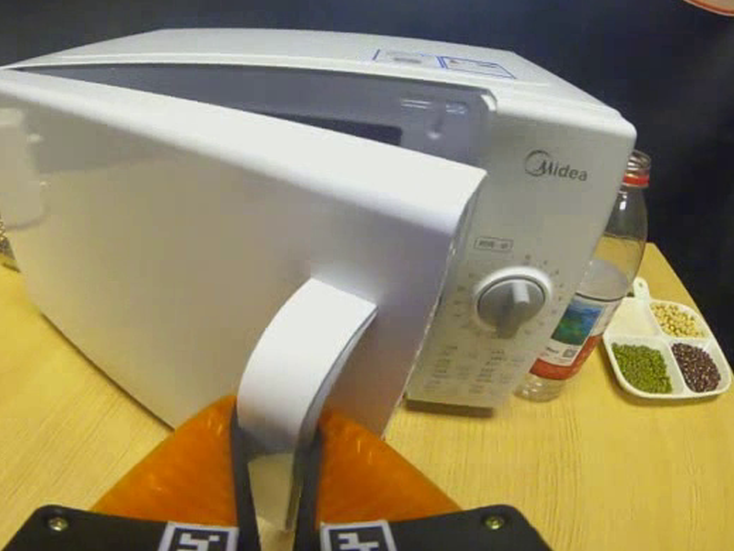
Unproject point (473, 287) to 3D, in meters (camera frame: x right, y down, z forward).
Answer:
(0.055, 0.008, 0.233)

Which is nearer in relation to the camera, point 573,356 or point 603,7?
point 573,356

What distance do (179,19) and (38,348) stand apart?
1.699 feet

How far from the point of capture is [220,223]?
4.93 inches

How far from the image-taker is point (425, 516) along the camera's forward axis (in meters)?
0.079

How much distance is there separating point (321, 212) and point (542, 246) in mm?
141

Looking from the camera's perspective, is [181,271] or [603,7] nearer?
[181,271]

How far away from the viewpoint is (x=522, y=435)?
0.993ft

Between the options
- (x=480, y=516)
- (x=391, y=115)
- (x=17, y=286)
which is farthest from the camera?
(x=17, y=286)

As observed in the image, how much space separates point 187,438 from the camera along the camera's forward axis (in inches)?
4.28

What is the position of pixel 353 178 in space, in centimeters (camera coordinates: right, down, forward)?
(-0.3, -2.5, 10.1)

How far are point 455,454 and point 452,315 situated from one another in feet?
0.392

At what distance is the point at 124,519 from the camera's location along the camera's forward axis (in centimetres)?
6.8

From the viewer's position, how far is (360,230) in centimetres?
10.5

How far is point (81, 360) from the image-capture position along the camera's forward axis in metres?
0.309

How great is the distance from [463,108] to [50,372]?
1.152 feet

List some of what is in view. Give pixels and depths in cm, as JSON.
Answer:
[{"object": "microwave door handle", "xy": [301, 359], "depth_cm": 10.9}]

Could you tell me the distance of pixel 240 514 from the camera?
81 mm
